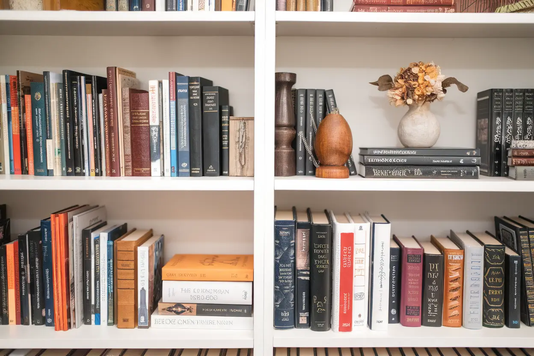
In person, which is bigger, the dried flower arrangement or the stacked black books?
Answer: the stacked black books
In person, which is bigger, the teal book located at column 38, row 127 or the tall black book located at column 320, row 270?
Answer: the tall black book
width of the decorative object on shelf located at column 284, row 126 (mm)?
Answer: 40mm
how long the navy blue book located at column 284, row 269 in real life
[mm]
Answer: 239mm
I need the length of the decorative object on shelf located at column 284, row 126. [mm]
Answer: 215mm
